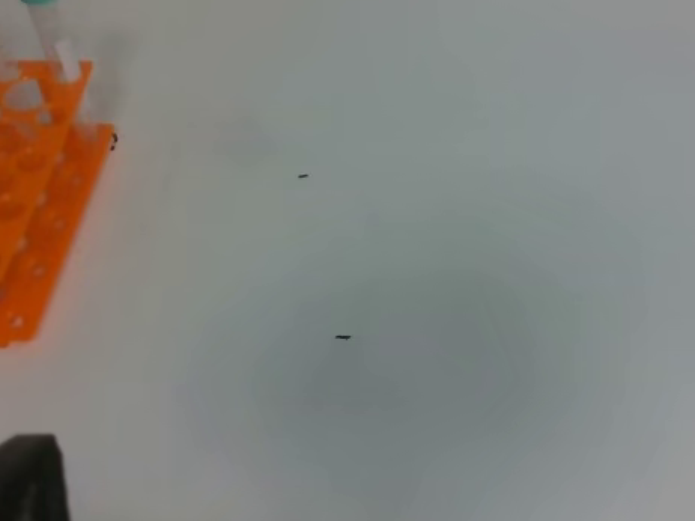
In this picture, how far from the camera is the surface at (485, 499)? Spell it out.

four hundred eight millimetres

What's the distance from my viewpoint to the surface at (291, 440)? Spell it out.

four hundred thirty-three millimetres

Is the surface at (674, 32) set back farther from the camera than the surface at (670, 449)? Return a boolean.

true

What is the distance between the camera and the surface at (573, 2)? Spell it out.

six hundred seventy millimetres

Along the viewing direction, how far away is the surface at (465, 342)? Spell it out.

four hundred sixty-six millimetres

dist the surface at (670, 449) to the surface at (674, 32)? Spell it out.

three hundred forty millimetres

